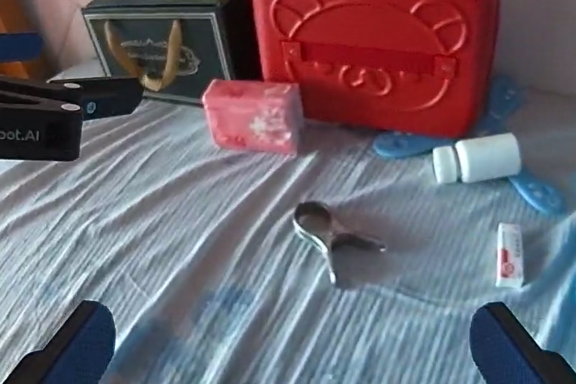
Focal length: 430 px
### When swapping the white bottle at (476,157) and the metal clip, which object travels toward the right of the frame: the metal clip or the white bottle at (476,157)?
the metal clip

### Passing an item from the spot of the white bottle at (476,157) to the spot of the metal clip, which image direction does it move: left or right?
left

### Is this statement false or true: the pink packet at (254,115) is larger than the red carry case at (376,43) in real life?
false

